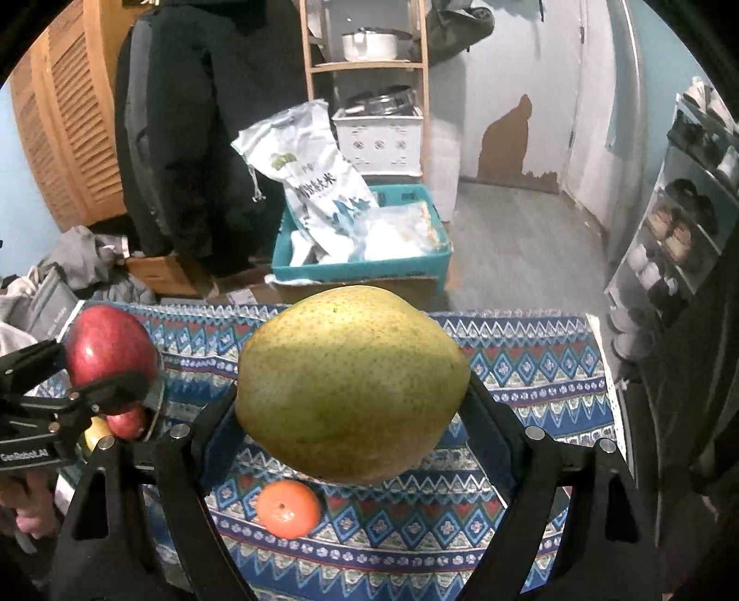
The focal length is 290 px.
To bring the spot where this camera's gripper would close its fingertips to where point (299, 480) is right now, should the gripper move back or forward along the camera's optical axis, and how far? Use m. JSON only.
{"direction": "forward", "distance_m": 0.150}

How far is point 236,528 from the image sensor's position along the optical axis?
0.225 m

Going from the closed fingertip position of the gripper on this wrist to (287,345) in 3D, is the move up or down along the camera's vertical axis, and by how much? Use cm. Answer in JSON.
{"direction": "up", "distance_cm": 2.3}

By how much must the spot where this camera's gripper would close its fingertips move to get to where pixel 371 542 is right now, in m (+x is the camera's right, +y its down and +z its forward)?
(0.013, 0.222, 0.092)

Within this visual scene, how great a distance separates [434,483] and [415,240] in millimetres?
436

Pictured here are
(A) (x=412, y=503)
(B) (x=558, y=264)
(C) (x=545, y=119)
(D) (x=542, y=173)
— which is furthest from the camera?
(D) (x=542, y=173)

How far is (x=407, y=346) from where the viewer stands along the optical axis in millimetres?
85

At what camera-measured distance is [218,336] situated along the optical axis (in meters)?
0.399

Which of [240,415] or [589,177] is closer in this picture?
[240,415]

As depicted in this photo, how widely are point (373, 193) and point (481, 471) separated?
2.103 ft

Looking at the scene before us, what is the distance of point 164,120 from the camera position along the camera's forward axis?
0.408 meters

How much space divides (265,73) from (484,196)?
126.1cm

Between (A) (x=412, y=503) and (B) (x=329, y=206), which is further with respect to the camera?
(B) (x=329, y=206)

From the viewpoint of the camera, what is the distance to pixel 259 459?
293 mm

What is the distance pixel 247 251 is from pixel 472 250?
2.810 ft

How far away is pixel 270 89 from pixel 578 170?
1651 millimetres

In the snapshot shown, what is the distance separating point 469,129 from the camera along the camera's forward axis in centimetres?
124.8

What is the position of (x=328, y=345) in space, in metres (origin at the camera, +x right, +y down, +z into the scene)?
(-0.008, 0.013, 0.081)

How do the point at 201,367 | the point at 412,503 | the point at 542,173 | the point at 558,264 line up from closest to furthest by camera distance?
the point at 412,503, the point at 201,367, the point at 558,264, the point at 542,173

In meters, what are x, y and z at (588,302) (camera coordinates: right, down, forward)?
(0.900, 0.013, 0.841)

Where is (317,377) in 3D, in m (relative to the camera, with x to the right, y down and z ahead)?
(-0.012, 0.022, 0.079)

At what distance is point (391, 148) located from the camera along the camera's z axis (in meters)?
0.647

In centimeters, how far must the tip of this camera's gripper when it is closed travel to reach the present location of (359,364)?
5.3

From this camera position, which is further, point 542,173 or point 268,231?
point 542,173

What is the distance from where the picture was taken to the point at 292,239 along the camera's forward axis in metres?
0.645

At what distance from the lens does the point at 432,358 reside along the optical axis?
0.087 metres

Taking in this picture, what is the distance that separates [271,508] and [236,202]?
64.7 cm
